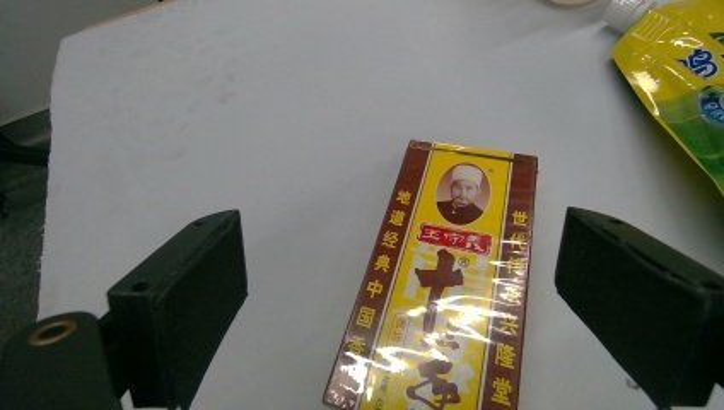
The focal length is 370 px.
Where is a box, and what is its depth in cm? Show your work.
Pixel: (431, 354)
Edges: (366, 274), (526, 288)
Size in the image = √((526 − 366)² + (288 − 274)²) = 161 px
True size ≈ 5.8 cm
Depth = focal length × true size / size in the image = 370 × 5.8 / 161 = 13.3 cm
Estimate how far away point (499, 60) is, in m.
0.242
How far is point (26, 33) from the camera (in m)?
1.056
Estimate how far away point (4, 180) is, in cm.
111.0
